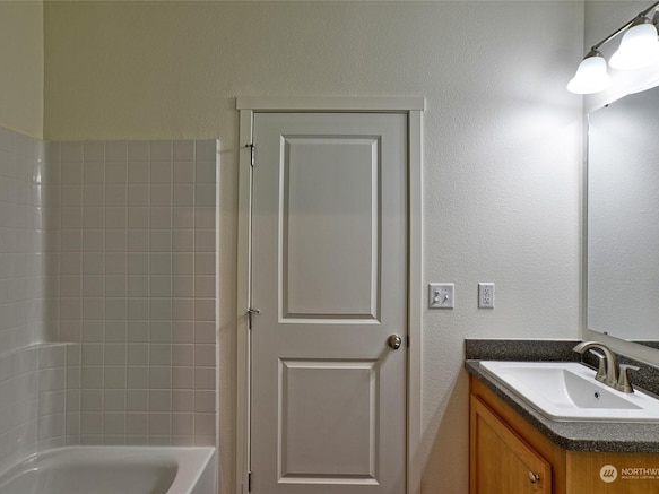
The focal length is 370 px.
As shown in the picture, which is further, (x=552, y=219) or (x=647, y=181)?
(x=552, y=219)

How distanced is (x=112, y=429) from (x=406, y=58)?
214cm

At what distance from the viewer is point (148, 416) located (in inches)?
65.1

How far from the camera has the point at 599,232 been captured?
1.60 metres

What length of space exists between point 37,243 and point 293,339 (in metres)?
1.22

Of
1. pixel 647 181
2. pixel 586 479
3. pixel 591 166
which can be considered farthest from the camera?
pixel 591 166

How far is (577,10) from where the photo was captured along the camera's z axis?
1.71 meters

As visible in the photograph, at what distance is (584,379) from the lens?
1.47 meters

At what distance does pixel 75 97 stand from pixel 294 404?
172 centimetres

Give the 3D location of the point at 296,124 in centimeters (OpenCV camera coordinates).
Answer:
(-15, -56, 170)

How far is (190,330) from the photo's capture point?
1.66 m

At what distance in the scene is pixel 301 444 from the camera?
5.49ft

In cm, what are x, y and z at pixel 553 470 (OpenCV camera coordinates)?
(64, 64, 108)

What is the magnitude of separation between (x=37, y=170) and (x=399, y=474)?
2.11 metres

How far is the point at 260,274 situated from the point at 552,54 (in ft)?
5.46

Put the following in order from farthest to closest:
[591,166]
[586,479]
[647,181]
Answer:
[591,166]
[647,181]
[586,479]

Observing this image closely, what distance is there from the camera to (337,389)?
168 centimetres

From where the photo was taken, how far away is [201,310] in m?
1.67

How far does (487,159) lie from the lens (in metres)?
1.71

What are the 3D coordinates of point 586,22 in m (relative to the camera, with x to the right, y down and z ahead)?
(1.16, -1.02, 1.70)

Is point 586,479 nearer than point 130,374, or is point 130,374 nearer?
point 586,479

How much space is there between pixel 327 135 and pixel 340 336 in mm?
916

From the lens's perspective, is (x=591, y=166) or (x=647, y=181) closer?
(x=647, y=181)
